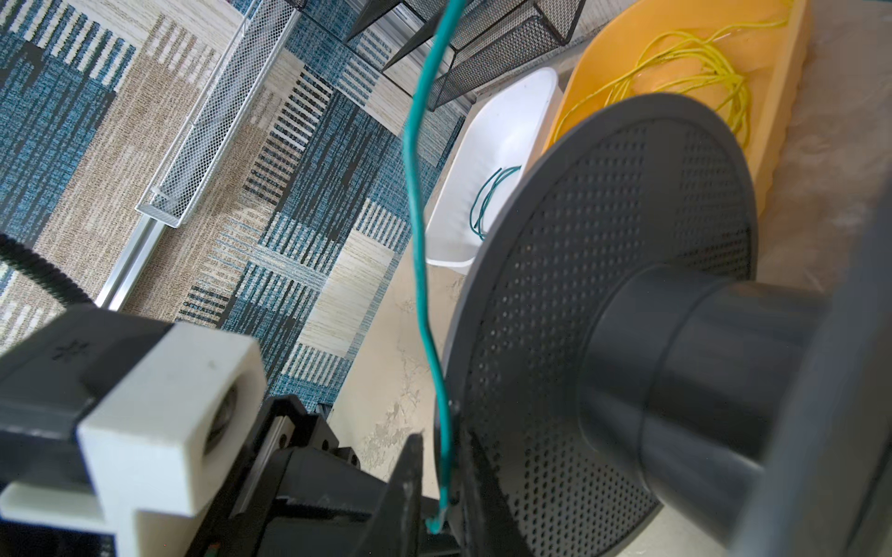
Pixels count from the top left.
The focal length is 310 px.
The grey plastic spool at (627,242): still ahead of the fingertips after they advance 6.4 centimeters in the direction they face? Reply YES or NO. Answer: NO.
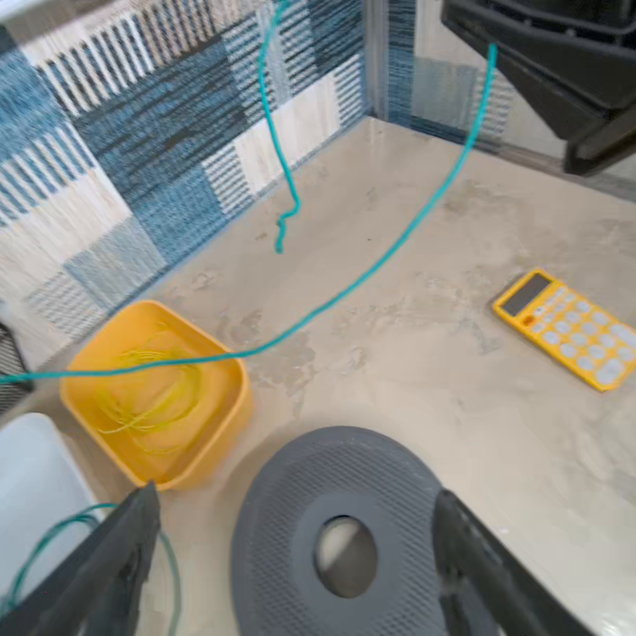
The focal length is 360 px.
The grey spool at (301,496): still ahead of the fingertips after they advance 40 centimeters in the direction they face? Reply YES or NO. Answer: NO.
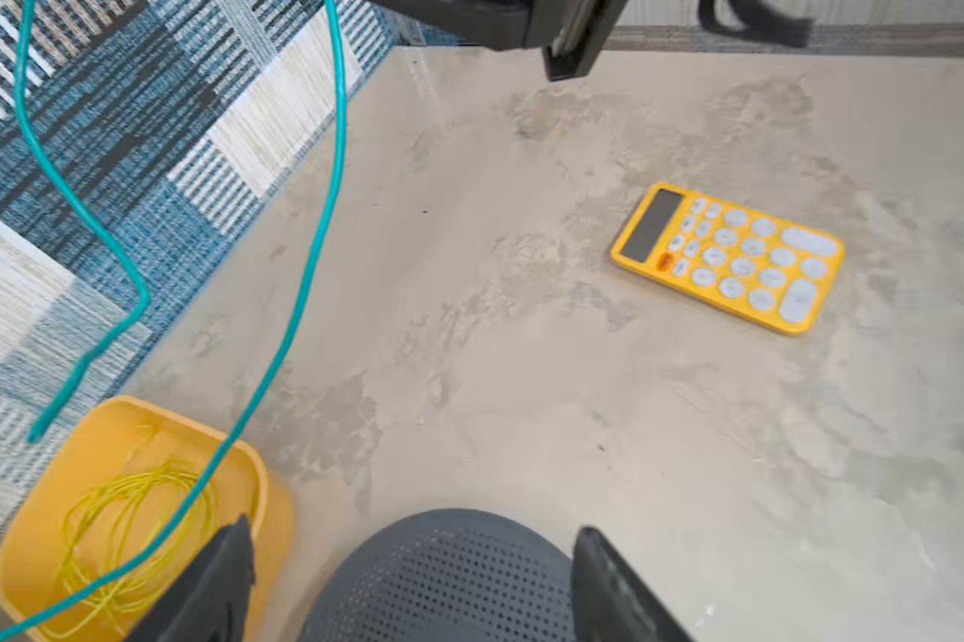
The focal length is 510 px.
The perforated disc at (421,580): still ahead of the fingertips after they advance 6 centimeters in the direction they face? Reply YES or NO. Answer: YES.
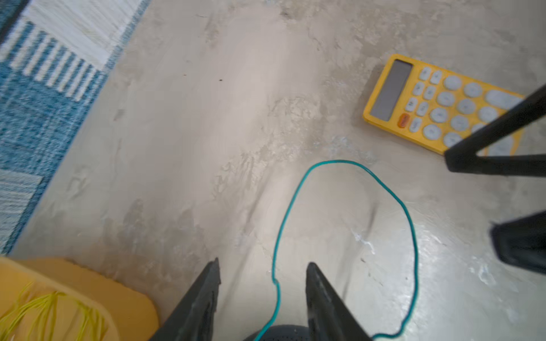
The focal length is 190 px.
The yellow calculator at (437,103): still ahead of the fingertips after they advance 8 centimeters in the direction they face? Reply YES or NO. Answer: YES.
